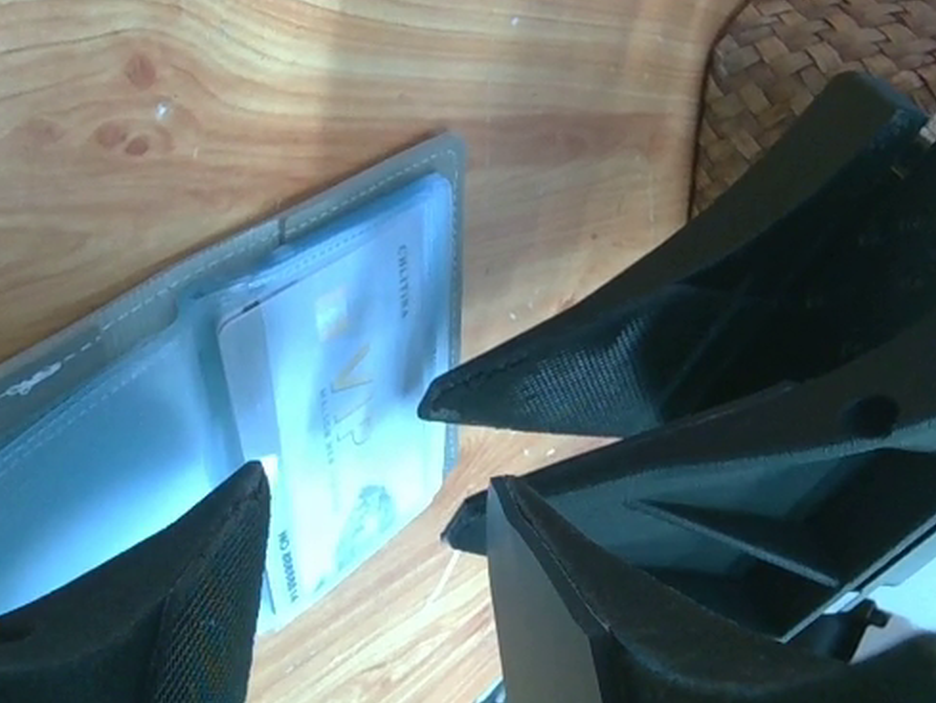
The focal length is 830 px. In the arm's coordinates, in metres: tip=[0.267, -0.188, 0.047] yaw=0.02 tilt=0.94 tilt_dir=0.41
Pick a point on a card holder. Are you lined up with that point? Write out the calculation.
Card holder: at (39, 470)
Spot straight below the gripper: (266, 421)
Error right in the picture ≈ -0.045 m
Error up in the picture ≈ 0.013 m (as if seen from straight overhead; perspective puts the point's pixel below the landing spot)
Picture right, in the arm's axes = (cos(yaw), sin(yaw)) = (cos(0.02), sin(0.02)) = (1.000, 0.020)
Picture up, in the arm's axes = (-sin(yaw), cos(yaw)) = (-0.020, 1.000)
Move = error right * picture right + error up * picture up = -0.045 * (1.000, 0.020) + 0.013 * (-0.020, 1.000) = (-0.045, 0.012) m
Goal = tip + move = (0.267, -0.188) + (-0.045, 0.012) = (0.222, -0.176) m
Length of the move = sqrt((-0.045)^2 + 0.012^2) = 0.047 m
Lined up (within 0.02 m)? 0.047 >= 0.02, so no
